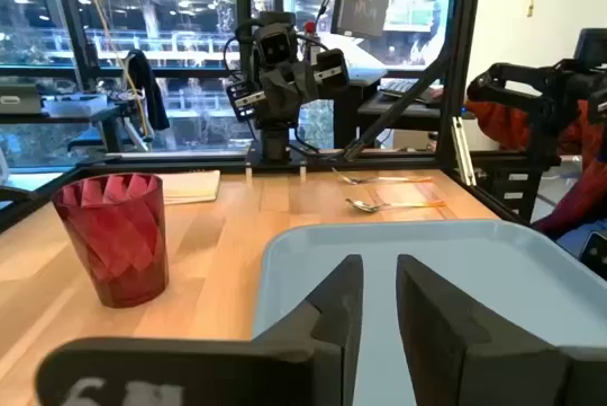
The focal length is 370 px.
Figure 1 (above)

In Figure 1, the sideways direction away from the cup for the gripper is right.
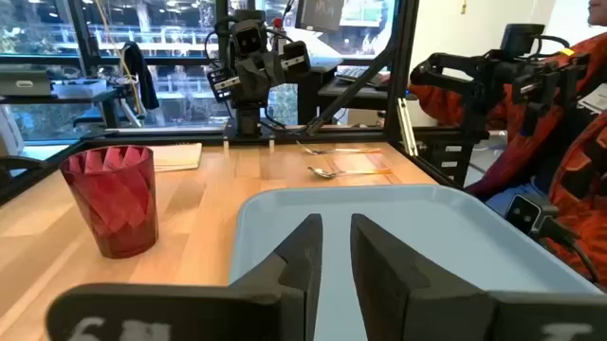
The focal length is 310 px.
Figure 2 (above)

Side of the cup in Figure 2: left.
